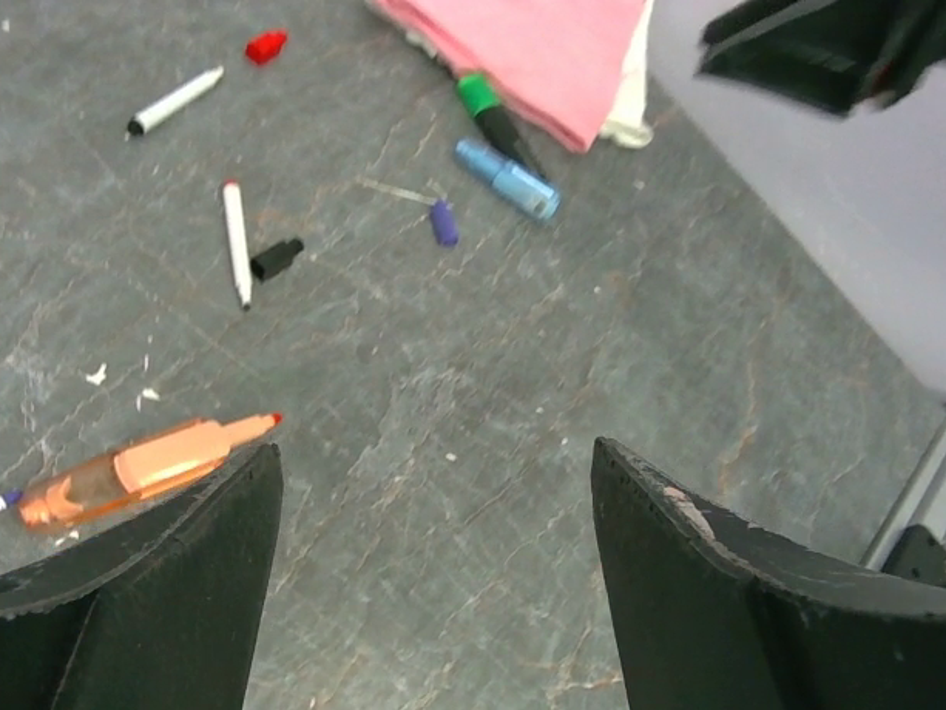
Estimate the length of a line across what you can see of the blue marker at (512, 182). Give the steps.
Physical size ≈ 8.4 cm
Opposite edges: (457, 146), (554, 209)
Size in pixels = √((554 - 457)² + (209 - 146)²) = 116 px
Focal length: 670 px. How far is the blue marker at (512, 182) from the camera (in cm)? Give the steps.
Distance = focal length × physical size / size in pixels = 670 × 8.4 / 116 = 48.5 cm
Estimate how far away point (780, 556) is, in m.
0.083
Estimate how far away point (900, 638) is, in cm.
4.9
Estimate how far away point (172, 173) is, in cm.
38.4
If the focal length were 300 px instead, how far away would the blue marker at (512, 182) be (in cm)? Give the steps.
Distance = focal length × physical size / size in pixels = 300 × 8.4 / 116 = 21.7 cm
